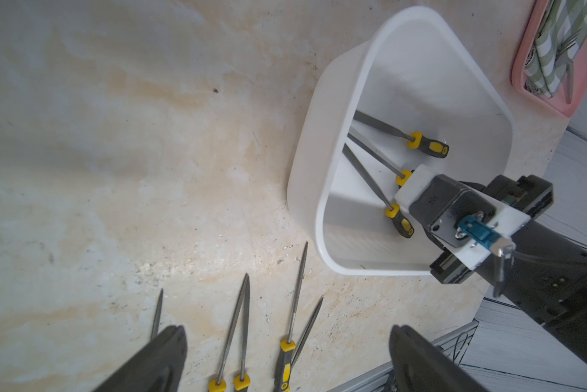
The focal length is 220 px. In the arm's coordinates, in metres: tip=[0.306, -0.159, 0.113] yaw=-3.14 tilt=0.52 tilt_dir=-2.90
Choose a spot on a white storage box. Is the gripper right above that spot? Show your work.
White storage box: pixel (409, 76)
Where the gripper would land: (219, 231)
Error right in the image ≈ 0.164 m
Error up in the image ≈ 0.111 m
Image right, in the arm's axes = (cos(yaw), sin(yaw)) = (cos(-3.14), sin(-3.14)) = (-1.000, -0.002)
Image up, in the arm's axes = (-sin(yaw), cos(yaw)) = (0.002, -1.000)
Move = error right × image right + error up × image up = 0.164 × (-1.000, -0.002) + 0.111 × (0.002, -1.000) = (-0.164, -0.111) m
Target = tip + move = (0.306, -0.159) + (-0.164, -0.111) = (0.142, -0.270) m
Length of the move = √((-0.164)² + (-0.111)²) = 0.198 m
Lined up (within 0.02 m)? 0.198 ≥ 0.02, so no
